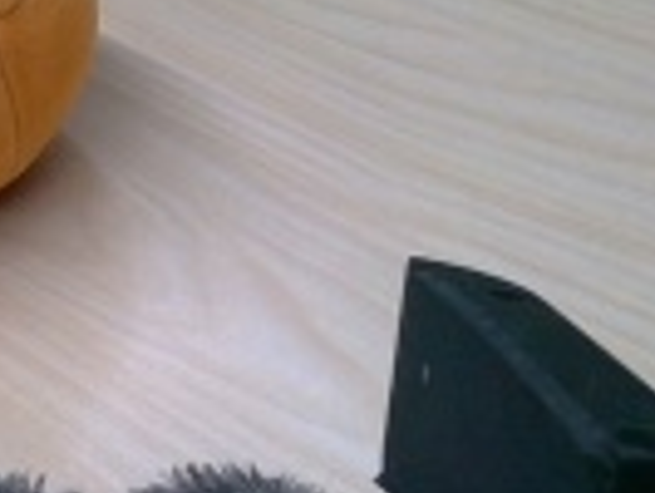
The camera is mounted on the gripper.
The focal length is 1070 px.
| the spot at (105, 160) depth value (m) | 0.304 |
| distance the spot at (332, 347) to the spot at (494, 41) (m) | 0.138 |
| depth to the spot at (125, 71) (m) | 0.338 |
| 3D distance between the spot at (622, 66) and the spot at (125, 71) (m) | 0.145 |
